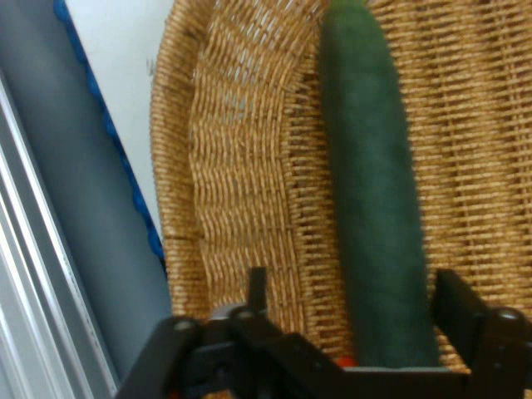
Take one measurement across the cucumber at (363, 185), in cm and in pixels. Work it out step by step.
True span ≈ 3.8 cm
Edge pixels: (333, 190), (413, 179)
Apparent span = sqrt((413 - 333)^2 + (190 - 179)^2) = 81 px
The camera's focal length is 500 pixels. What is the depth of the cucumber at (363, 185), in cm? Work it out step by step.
Depth = focal length * true span / apparent span = 500 * 3.8 / 81 = 23.5 cm
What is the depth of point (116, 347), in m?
0.496
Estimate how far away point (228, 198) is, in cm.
26.5
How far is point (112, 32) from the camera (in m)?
0.337
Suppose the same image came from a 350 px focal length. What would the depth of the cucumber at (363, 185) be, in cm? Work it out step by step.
Depth = focal length * true span / apparent span = 350 * 3.8 / 81 = 16.4 cm
